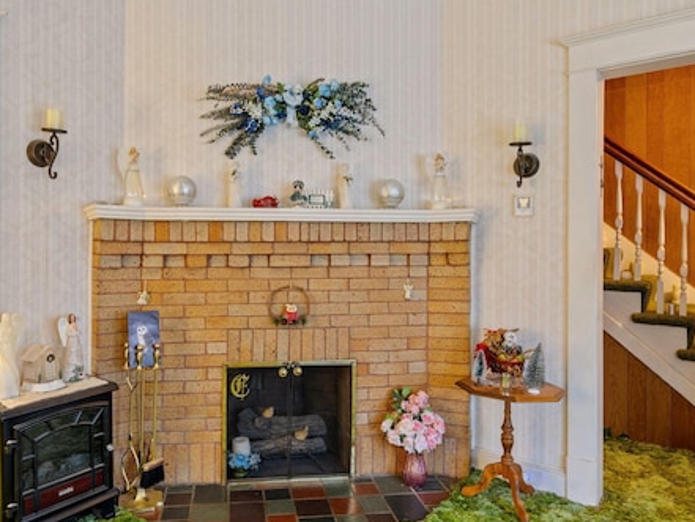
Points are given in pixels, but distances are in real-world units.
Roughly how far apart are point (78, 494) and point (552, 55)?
3.23 metres

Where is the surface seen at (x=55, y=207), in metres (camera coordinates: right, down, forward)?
(-1.46, -0.27, 2.58)

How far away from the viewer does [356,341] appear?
10.1ft

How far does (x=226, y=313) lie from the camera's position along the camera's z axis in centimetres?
291

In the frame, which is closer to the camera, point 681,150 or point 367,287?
point 367,287

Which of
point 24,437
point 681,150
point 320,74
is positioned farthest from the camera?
point 681,150

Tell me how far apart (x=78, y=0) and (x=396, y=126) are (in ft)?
6.03

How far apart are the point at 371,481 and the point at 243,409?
82 cm

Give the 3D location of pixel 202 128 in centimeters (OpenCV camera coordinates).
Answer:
(-82, -74, 299)

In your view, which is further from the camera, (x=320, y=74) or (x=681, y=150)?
(x=681, y=150)

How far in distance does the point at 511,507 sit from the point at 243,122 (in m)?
2.46

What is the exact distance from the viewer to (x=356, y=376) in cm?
308

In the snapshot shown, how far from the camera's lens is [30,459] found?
2133 mm

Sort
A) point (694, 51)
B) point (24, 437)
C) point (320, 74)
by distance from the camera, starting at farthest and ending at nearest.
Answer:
point (320, 74) > point (694, 51) > point (24, 437)

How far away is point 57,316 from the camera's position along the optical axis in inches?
102

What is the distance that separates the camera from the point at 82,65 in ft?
8.89

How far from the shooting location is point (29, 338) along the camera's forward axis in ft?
8.09

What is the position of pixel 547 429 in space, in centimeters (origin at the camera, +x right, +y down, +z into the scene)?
(107, 92, 300)

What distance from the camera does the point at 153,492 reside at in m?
2.72

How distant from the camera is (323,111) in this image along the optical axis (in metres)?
3.04

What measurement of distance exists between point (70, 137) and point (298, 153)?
1220 millimetres

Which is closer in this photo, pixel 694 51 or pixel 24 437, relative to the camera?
pixel 24 437

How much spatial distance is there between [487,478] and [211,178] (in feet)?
7.09
